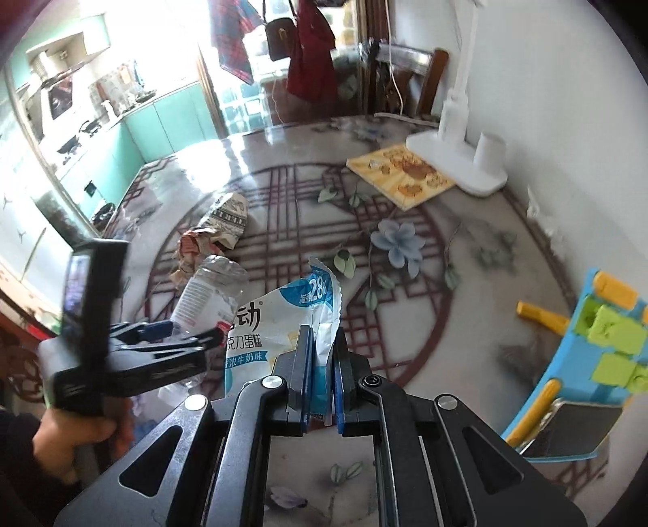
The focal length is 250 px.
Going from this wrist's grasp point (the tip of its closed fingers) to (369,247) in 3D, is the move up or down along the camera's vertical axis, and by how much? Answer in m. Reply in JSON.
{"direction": "up", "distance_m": 0.061}

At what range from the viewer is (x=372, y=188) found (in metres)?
0.389

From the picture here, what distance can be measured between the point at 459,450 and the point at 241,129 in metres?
1.284

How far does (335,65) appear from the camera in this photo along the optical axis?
2.675 ft

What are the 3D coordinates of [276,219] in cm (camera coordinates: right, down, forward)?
(-6.6, -6.9, 36.6)

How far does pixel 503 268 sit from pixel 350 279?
0.222 meters

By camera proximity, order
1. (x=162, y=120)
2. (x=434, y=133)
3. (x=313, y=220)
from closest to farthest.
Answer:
1. (x=313, y=220)
2. (x=434, y=133)
3. (x=162, y=120)

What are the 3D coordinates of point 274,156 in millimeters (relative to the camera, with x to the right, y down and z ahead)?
(-93, -228, 479)

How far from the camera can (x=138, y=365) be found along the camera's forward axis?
115 mm

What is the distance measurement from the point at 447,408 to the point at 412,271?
9.81 inches

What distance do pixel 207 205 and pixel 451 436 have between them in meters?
0.460

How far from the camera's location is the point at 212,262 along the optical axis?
26.1 centimetres

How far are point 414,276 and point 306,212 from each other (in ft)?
0.602

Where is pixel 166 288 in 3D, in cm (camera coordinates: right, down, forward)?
(-22.4, 3.2, 31.4)

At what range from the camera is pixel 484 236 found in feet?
1.027

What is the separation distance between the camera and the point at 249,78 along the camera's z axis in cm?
77.5

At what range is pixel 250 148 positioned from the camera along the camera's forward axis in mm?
516

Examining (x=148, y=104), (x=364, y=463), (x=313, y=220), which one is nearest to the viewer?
(x=364, y=463)

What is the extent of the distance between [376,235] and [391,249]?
3.1 centimetres

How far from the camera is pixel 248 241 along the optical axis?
0.347m

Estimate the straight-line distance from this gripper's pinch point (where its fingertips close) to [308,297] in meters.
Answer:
0.021

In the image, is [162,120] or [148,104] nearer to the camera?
[148,104]

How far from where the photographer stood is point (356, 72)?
2.826 feet

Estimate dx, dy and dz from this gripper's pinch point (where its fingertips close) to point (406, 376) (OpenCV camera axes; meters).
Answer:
(0.087, 0.076, 0.095)

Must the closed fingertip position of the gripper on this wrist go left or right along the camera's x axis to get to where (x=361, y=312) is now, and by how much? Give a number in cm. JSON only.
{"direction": "right", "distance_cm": 4.6}

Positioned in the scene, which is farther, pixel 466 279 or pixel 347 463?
pixel 466 279

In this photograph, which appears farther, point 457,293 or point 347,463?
point 457,293
